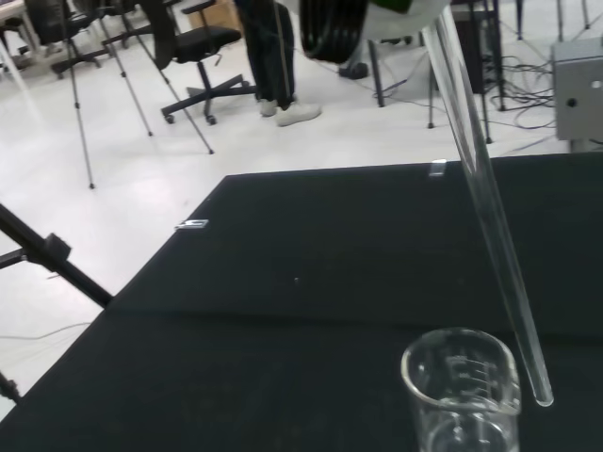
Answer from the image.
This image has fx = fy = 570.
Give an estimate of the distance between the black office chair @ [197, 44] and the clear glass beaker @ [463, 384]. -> In the real scene, the black office chair @ [197, 44] and the clear glass beaker @ [463, 384] are separated by 313.7 centimetres, point to point.
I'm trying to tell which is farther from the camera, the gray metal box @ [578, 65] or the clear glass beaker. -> Of the gray metal box @ [578, 65] and the clear glass beaker, the one farther from the camera is the gray metal box.
